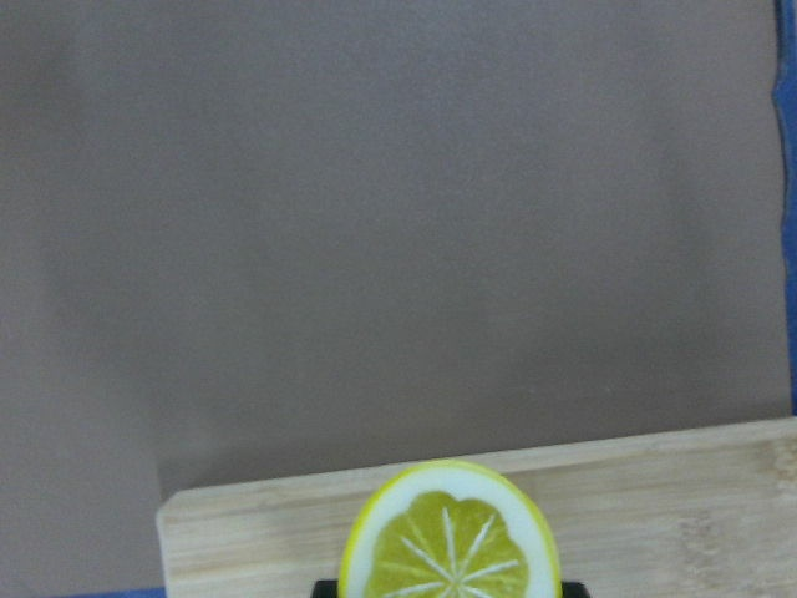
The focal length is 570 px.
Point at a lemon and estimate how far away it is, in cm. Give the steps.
Position in the image: (446, 530)
Edges: (353, 528), (548, 528)
Span in pixels = 548 - 353 = 195 px
Real span: about 4.3 cm
Depth = focal length * real span / span in pixels = 570 * 4.3 / 195 = 12.6 cm
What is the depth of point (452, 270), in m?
0.18
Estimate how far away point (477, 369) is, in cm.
18.1
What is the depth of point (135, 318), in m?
0.18
